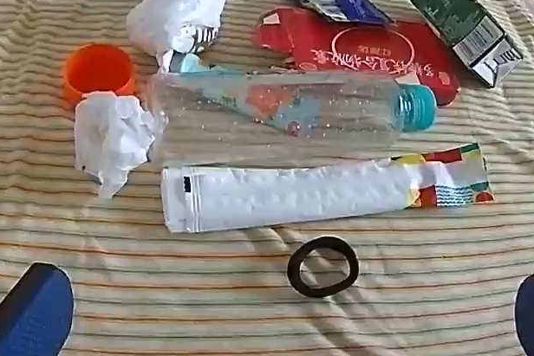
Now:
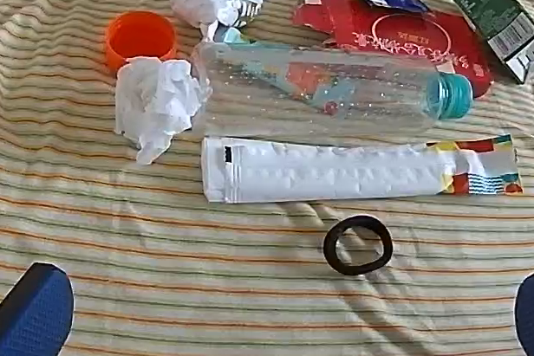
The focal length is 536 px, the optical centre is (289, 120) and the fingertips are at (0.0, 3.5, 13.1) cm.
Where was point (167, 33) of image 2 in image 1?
[125, 64]
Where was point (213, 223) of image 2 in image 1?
[177, 252]
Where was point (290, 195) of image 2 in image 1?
[252, 221]
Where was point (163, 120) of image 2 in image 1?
[116, 158]
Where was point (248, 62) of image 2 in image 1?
[206, 88]
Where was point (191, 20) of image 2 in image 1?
[147, 49]
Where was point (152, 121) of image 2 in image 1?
[107, 158]
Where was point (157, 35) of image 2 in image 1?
[115, 67]
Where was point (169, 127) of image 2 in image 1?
[123, 164]
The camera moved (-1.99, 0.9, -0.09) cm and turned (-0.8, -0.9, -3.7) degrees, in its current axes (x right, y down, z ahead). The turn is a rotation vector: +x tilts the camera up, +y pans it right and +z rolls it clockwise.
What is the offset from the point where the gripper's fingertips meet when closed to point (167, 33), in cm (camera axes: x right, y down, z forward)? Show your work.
Same point in image 1: (125, 64)
Lens distortion: too large to triangulate
Depth: about 34.0 cm
Right of the camera: about -8.0 cm
Down from the camera: about -5.7 cm
From the fingertips = (right, down, depth) - fingertips = (-8.0, -5.7, 34.0) - (0.0, 3.5, 13.1) = (-8.0, -9.2, 20.9) cm
If I closed now, would that point be between the fingertips? no
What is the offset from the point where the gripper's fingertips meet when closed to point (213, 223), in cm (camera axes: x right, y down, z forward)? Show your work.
Same point in image 1: (177, 252)
Lens distortion: too large to triangulate
Depth: about 28.4 cm
Right of the camera: about -4.1 cm
Down from the camera: about 5.6 cm
From the fingertips = (right, down, depth) - fingertips = (-4.1, 5.6, 28.4) - (0.0, 3.5, 13.1) = (-4.1, 2.1, 15.3) cm
If I closed now, would that point be between the fingertips? no
